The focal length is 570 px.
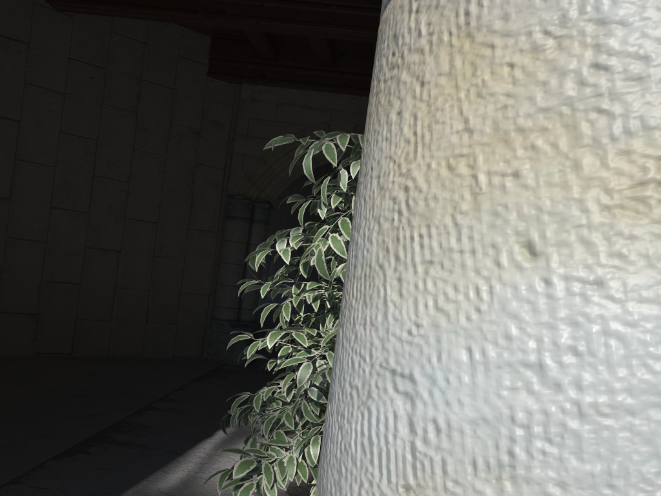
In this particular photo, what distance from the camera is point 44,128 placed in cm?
506

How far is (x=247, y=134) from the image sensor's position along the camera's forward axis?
5.98 meters

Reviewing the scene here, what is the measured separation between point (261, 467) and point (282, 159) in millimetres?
4944

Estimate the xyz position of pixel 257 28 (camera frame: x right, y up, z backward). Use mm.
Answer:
(-570, 1916, -4446)

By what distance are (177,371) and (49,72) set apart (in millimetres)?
2902

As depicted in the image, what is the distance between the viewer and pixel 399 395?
0.69 ft

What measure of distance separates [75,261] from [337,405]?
18.4ft

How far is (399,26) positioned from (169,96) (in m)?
5.92

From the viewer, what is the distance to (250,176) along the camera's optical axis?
5976 millimetres

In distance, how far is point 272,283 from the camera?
1555 mm

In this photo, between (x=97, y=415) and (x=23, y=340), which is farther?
(x=23, y=340)

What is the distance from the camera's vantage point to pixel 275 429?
1370mm

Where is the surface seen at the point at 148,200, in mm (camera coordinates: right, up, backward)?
(-1804, 733, -5658)

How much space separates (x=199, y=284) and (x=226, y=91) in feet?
6.75

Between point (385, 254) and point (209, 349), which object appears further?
point (209, 349)

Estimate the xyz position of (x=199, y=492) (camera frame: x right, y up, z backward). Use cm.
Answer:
(-65, -107, -281)

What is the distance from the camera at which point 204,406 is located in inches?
170

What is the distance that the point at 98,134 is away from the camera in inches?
210

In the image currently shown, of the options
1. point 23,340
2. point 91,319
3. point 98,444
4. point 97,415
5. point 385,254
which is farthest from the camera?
point 91,319

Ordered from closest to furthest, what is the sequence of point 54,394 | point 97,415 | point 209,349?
point 97,415
point 54,394
point 209,349

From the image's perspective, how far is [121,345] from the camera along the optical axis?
5.64 meters

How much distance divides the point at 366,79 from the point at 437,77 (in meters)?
5.84

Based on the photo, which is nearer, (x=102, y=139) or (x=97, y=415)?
(x=97, y=415)
